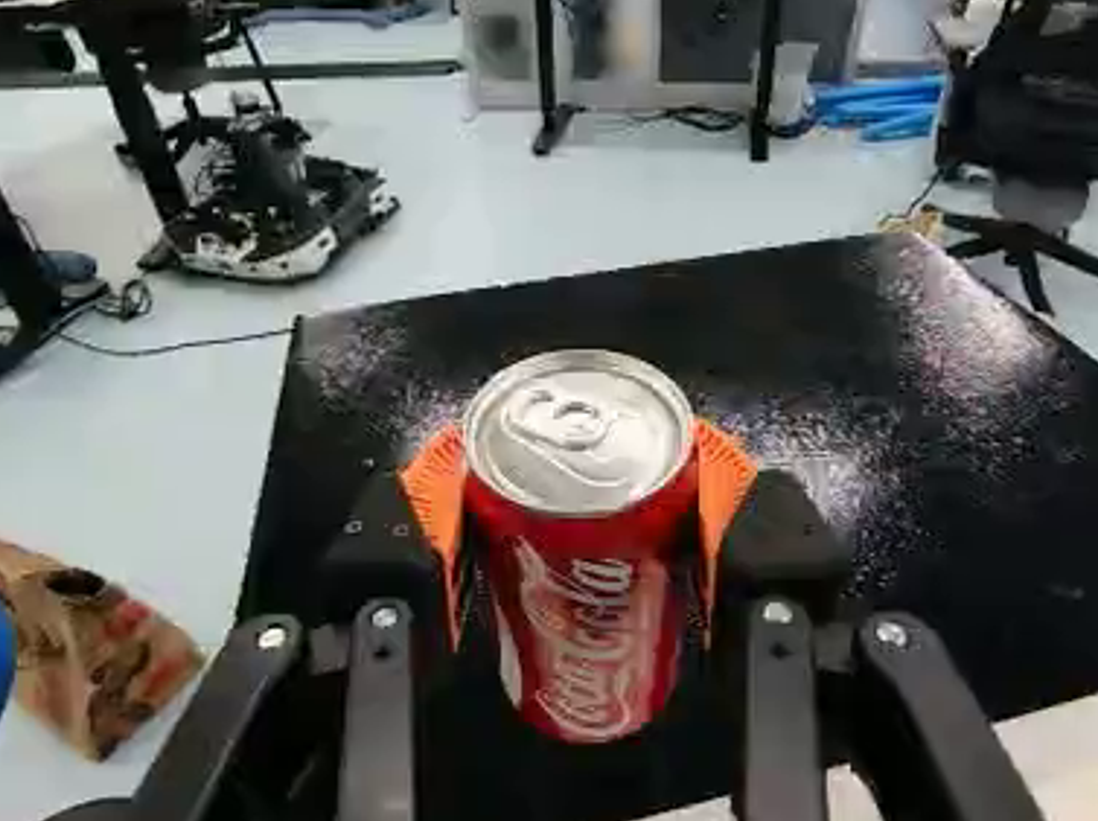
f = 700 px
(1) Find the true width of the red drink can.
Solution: 4.4 cm
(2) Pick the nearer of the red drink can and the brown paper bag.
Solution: the red drink can
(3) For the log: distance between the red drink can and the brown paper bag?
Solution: 105.9 cm
